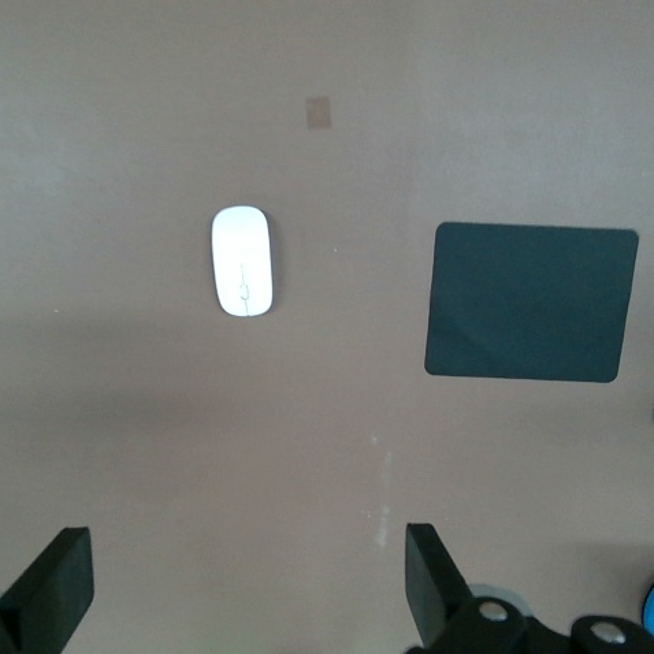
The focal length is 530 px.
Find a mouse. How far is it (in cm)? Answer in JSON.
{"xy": [240, 231], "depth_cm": 54.2}
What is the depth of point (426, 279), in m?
0.56
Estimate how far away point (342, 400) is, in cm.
58.5
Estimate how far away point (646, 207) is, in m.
0.53
